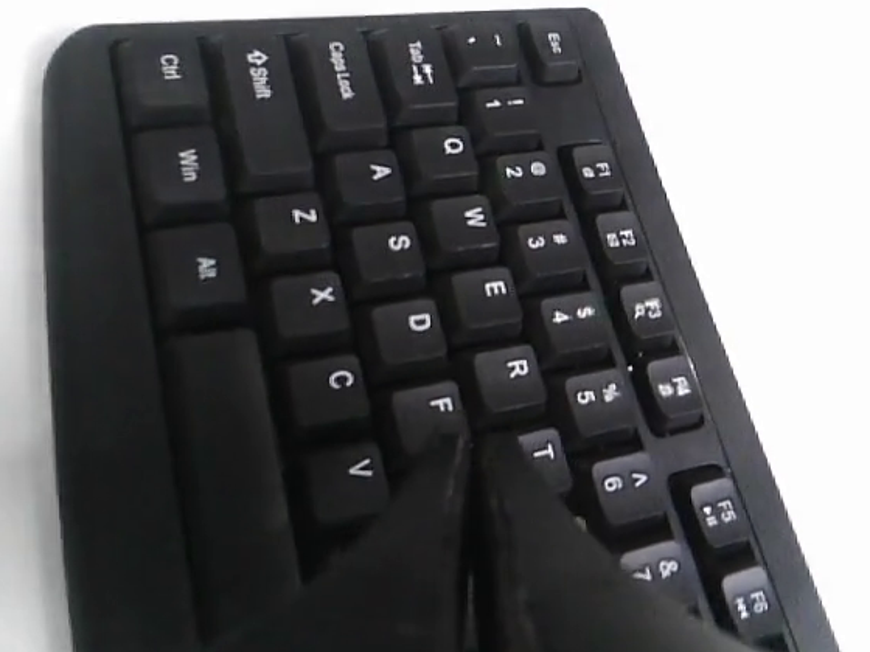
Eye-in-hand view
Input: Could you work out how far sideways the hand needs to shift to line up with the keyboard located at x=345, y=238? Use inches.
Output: The TCP must translate sideways to align with the keyboard located at x=345, y=238, by 1.1 inches left.
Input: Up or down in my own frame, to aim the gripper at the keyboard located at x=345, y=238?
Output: In the gripper frame, the vertical direction toward the keyboard located at x=345, y=238 is up.
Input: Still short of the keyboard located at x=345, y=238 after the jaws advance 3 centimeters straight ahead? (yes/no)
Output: yes
